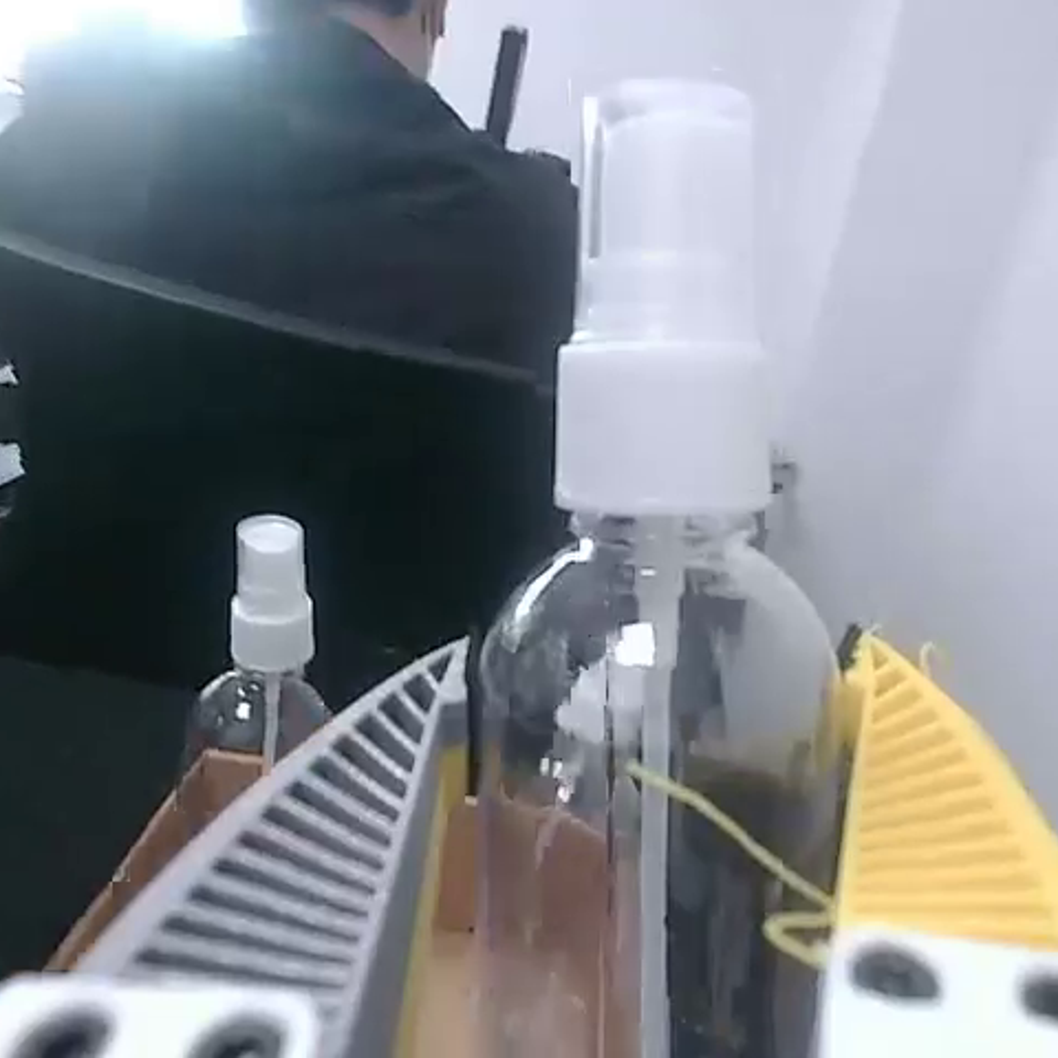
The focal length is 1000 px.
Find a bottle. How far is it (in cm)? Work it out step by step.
Pixel: (261, 710)
Edges: (252, 754), (303, 547)
Apparent size = √((303 − 252)² + (754 − 547)²) = 213 px
True size ≈ 6.1 cm
Depth = focal length × true size ÷ apparent size = 1000 × 6.1 ÷ 213 = 28.6 cm
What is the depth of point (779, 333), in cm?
168.1
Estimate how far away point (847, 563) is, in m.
1.68
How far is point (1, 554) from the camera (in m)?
0.67
